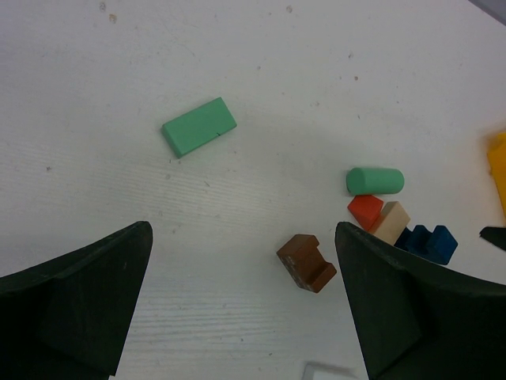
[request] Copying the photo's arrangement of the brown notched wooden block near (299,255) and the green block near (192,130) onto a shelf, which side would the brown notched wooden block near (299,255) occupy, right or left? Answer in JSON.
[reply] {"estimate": "right"}
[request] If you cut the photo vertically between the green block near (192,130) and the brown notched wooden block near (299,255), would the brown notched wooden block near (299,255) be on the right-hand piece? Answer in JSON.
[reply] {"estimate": "yes"}
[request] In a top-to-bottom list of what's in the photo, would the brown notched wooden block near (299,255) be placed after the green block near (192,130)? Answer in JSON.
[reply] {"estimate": "yes"}
